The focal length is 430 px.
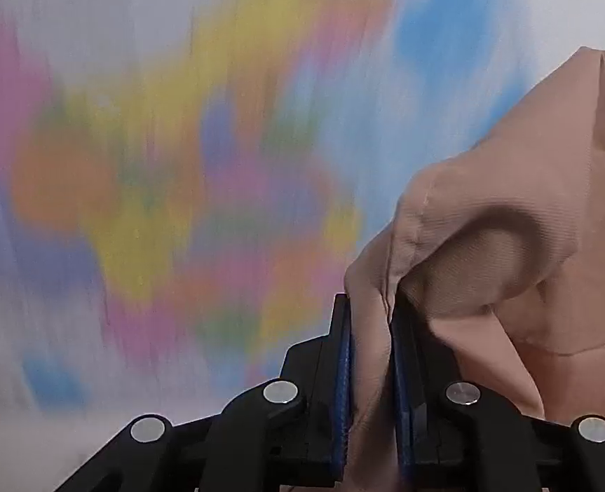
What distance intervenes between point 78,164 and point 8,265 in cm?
18.6

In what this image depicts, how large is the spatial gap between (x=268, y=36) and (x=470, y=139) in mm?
254

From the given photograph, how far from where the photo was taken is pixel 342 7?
1.341 feet

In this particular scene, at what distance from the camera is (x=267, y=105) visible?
1.437ft

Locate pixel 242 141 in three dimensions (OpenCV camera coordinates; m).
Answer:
(-0.065, -0.109, 0.448)

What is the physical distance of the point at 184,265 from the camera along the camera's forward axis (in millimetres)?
488

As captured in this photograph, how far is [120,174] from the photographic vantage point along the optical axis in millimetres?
454

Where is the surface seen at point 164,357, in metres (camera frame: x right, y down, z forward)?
(-0.179, 0.143, 0.523)

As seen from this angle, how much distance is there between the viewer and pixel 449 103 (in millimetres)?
444

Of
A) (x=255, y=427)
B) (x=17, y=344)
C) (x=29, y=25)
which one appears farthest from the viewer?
(x=17, y=344)

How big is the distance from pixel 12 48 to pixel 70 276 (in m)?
0.289

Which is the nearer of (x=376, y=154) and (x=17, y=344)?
(x=376, y=154)

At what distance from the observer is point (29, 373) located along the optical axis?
1.740 ft

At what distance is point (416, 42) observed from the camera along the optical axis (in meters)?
0.422

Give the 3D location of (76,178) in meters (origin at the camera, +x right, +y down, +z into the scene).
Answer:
(-0.266, -0.070, 0.453)

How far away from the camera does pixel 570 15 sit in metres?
0.414

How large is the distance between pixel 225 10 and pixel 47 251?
357 mm

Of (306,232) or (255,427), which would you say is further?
(306,232)

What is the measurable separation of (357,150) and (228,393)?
1.137 feet

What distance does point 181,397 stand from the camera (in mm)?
542

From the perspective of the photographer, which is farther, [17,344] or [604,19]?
[17,344]

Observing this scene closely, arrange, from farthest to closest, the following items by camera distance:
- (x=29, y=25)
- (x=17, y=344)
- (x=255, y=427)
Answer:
(x=17, y=344) → (x=29, y=25) → (x=255, y=427)

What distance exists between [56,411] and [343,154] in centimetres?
56.2
